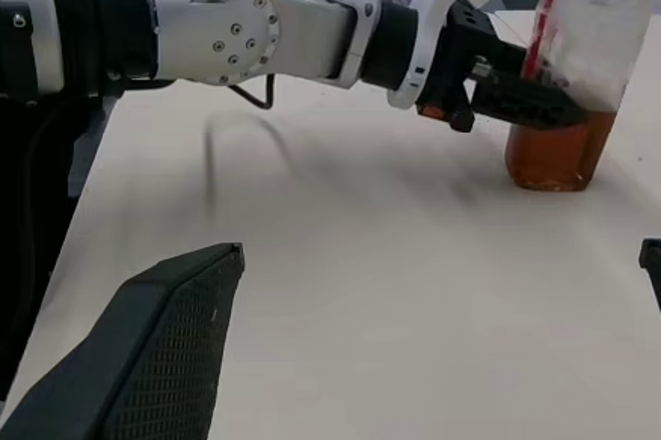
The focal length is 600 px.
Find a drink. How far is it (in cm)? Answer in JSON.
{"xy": [548, 160], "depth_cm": 38.2}
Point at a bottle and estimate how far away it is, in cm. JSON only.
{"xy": [601, 8], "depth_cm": 33.6}
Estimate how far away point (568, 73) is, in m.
0.35
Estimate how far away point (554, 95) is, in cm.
35.7
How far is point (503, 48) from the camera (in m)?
0.35
